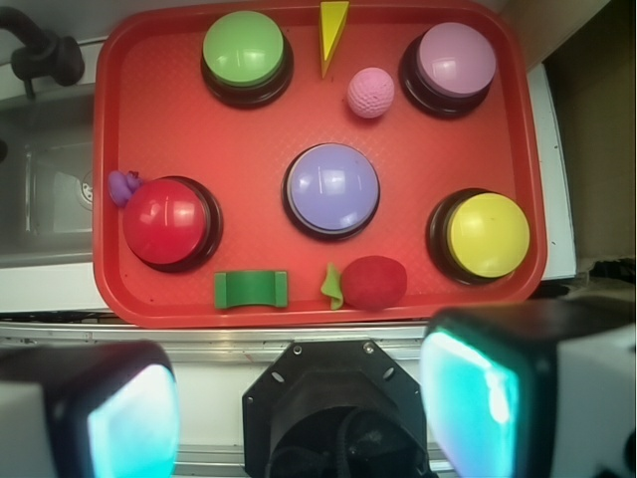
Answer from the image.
(1) Planning a pinch grasp: is the pink button @ (x=454, y=62) narrower than the 3.7 centimeters finger gap?
[A] No [B] Yes
Solution: A
(2) Planning a pinch grasp: is the ball @ (x=370, y=92) narrower than the 3 centimeters finger gap?
[A] Yes [B] No
Solution: B
(3) Tell me how far into the scene the pink button @ (x=454, y=62) sits, measured from the camera.
[A] 39.4 centimeters [B] 13.6 centimeters [C] 27.6 centimeters [D] 19.4 centimeters
Solution: C
(4) How far apart, point to point, are the ball @ (x=370, y=92) and the pink button @ (x=454, y=62)?
[A] 21.0 centimeters [B] 8.1 centimeters [C] 13.1 centimeters
Solution: B
